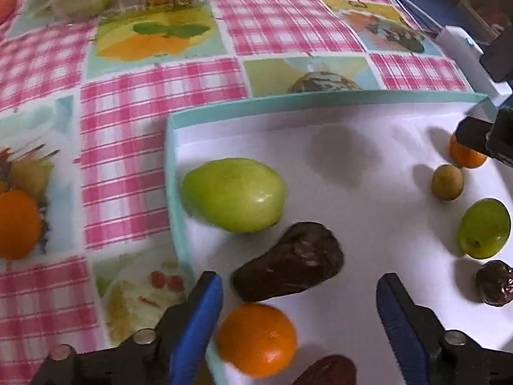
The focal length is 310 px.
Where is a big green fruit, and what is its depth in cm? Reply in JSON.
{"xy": [234, 194], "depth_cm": 14.3}
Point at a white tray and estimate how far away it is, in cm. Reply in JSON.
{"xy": [242, 135], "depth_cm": 19.6}
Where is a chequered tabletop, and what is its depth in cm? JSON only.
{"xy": [132, 105], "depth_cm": 18.4}
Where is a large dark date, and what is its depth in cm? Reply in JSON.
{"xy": [290, 261], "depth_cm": 11.8}
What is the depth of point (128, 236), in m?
0.155
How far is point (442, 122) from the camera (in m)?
0.257
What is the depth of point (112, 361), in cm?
6.2
